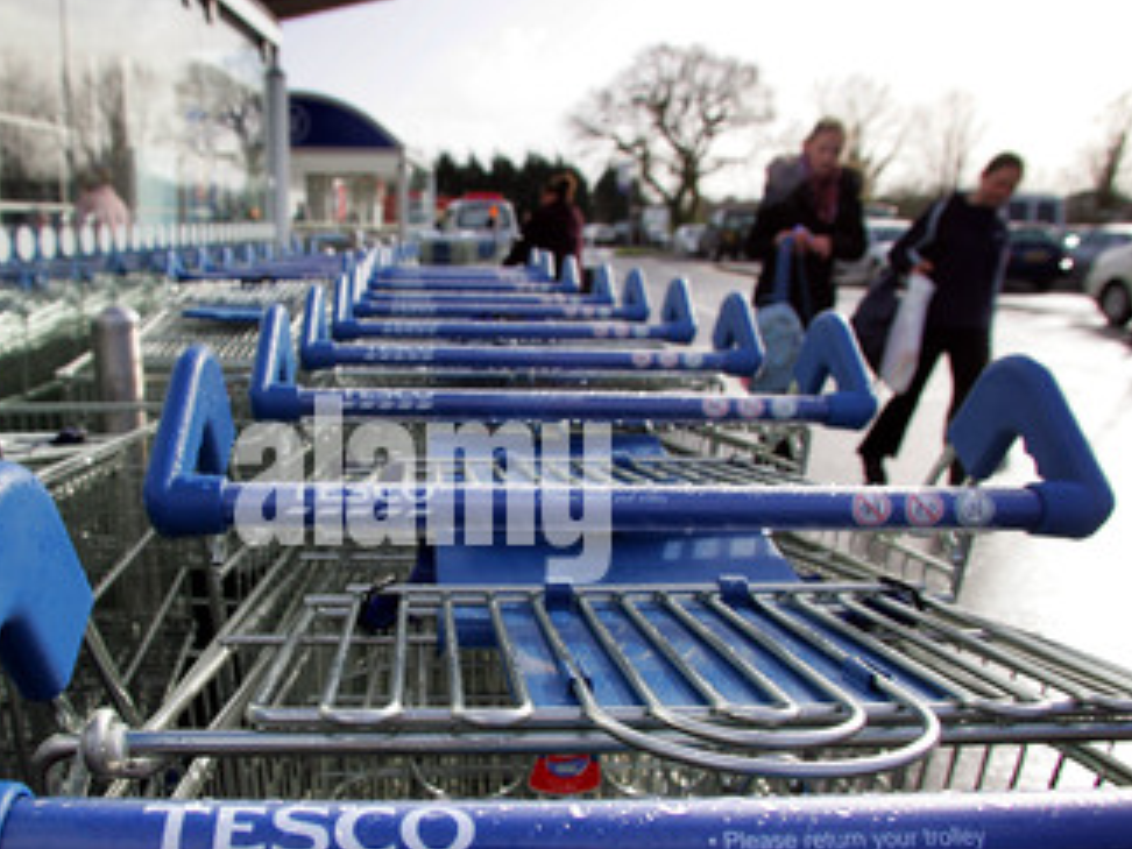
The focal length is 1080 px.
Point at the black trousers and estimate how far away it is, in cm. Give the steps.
Position in the image: (906, 400)
Opposite edges: (864, 455), (983, 330)
Size in pixels = sqrt((983 - 864)^2 + (455 - 330)^2) = 173 px
Real size: about 79.4 cm
Distance from the camera = focal length * real size / size in pixels = 1080 * 79.4 / 173 = 495.7 cm
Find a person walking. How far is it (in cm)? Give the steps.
Position in the image: (952, 302)
Opposite edges: (882, 483), (1004, 151)
Size in pixels = sqrt((1004 - 882)^2 + (483 - 151)^2) = 354 px
Real size: about 159.2 cm
Distance from the camera = focal length * real size / size in pixels = 1080 * 159.2 / 354 = 485.7 cm
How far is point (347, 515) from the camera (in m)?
1.789
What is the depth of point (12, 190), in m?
6.721
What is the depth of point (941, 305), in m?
4.928
